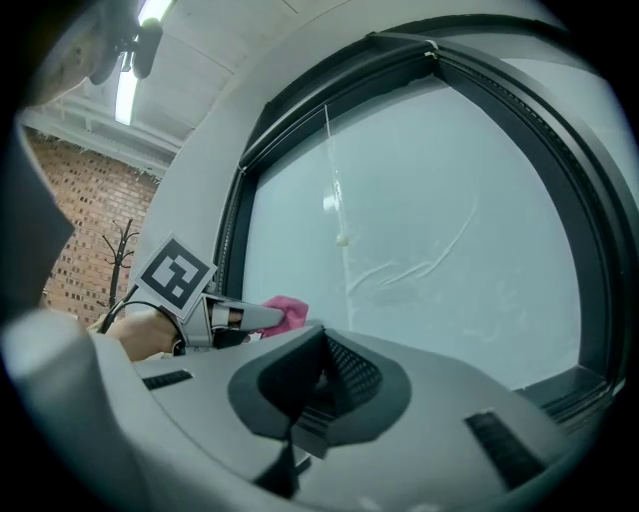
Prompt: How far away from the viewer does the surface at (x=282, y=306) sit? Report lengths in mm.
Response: 226

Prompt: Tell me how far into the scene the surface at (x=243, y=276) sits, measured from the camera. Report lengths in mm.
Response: 498

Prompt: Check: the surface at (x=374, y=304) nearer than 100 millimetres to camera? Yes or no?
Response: No

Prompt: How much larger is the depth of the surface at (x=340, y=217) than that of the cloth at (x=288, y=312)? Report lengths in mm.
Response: 77

